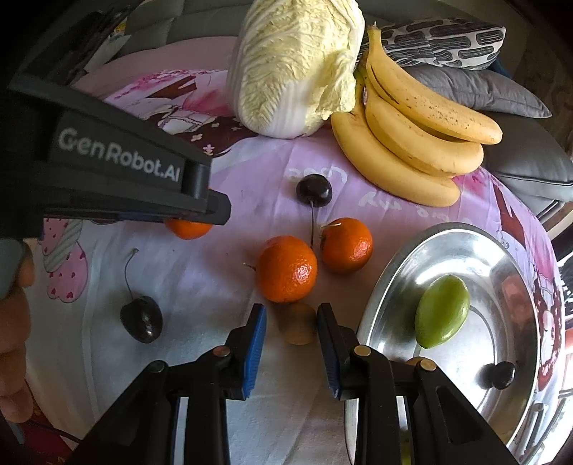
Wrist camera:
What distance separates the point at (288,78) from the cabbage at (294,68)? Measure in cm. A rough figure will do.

approximately 1 cm

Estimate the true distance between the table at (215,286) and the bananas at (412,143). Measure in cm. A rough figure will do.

approximately 20 cm

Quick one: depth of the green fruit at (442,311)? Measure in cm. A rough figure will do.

approximately 11 cm

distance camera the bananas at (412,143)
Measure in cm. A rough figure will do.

approximately 15 cm

